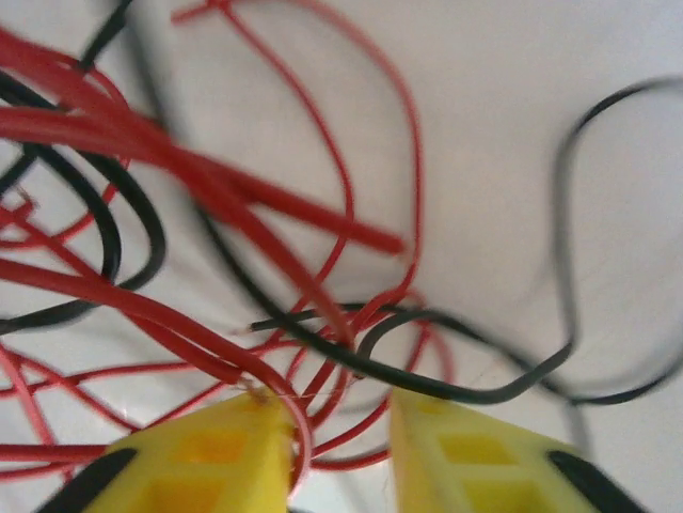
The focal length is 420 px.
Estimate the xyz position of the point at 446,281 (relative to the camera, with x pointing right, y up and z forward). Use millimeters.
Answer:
(41, -9, 159)

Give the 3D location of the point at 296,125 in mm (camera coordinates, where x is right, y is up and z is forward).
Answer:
(-16, 49, 158)

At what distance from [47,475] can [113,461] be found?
0.138 m

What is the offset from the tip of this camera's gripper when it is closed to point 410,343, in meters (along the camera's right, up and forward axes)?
(0.026, 0.000, 0.066)

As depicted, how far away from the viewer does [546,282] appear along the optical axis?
0.158 meters

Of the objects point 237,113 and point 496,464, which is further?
point 237,113

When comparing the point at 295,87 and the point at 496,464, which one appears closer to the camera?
the point at 496,464

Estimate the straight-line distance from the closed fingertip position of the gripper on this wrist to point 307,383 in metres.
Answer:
0.069

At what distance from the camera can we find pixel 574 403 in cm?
16.0

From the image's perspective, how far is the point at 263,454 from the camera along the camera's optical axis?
0.210 ft

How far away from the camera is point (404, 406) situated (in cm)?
8.0

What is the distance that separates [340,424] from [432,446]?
0.337 feet

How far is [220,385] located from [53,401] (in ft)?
0.222

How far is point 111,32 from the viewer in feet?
0.515

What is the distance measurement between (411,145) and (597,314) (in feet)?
0.313

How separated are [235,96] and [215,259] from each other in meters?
0.062

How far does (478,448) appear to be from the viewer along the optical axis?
0.073m

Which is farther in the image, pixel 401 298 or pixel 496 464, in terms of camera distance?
pixel 401 298

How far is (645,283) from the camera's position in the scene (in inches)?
6.20

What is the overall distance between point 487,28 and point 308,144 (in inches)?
3.11

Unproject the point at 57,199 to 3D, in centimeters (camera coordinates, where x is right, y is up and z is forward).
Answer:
(-10.9, 2.2, 16.1)

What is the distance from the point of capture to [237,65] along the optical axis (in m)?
0.157

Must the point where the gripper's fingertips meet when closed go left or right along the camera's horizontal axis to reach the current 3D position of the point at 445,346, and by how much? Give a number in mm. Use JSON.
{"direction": "right", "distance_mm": 39}

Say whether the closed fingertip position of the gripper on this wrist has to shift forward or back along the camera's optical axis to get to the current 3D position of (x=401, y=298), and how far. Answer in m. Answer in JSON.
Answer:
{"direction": "forward", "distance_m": 0.065}

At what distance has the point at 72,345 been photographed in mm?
163
